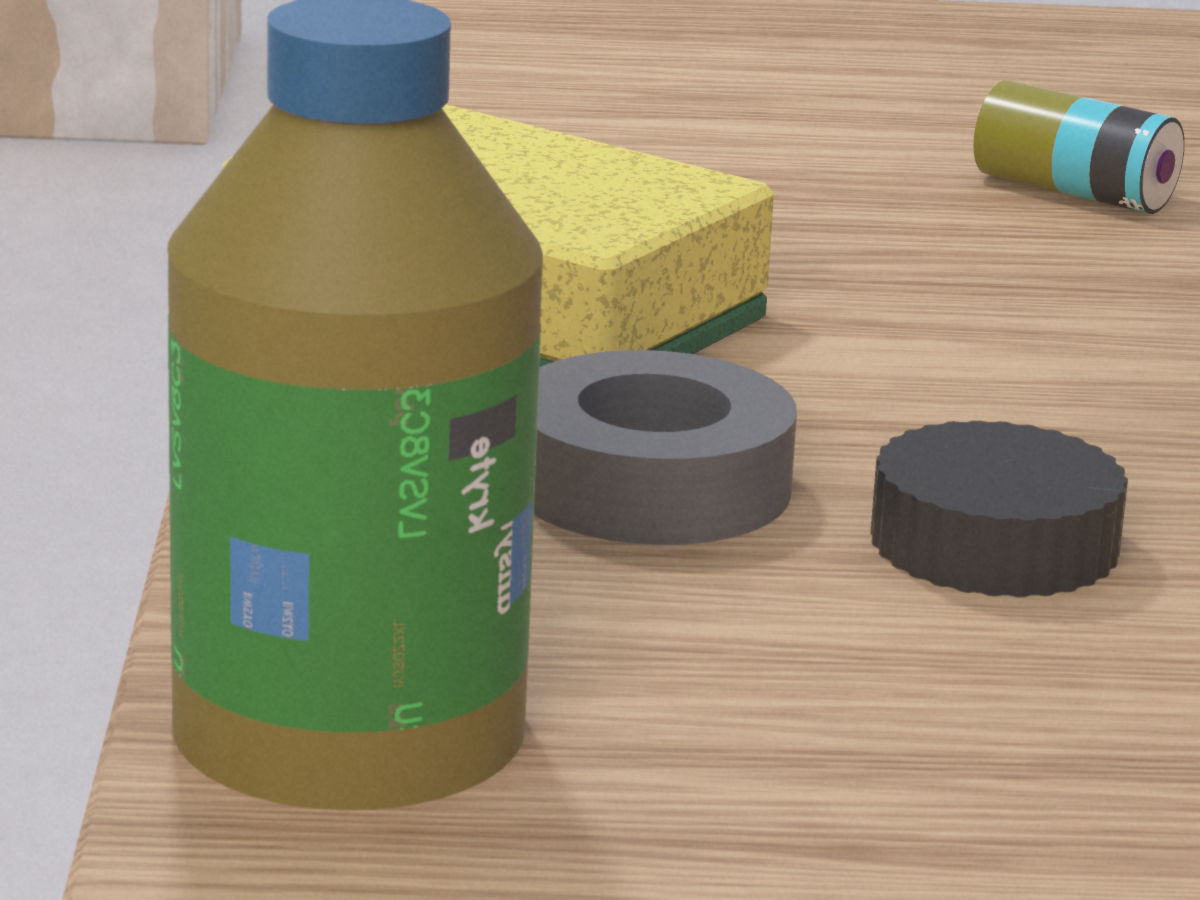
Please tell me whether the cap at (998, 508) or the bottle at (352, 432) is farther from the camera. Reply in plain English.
Farther: the cap

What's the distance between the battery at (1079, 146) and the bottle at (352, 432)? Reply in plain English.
0.380 meters

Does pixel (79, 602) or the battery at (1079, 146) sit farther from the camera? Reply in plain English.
Pixel (79, 602) lies farther out.

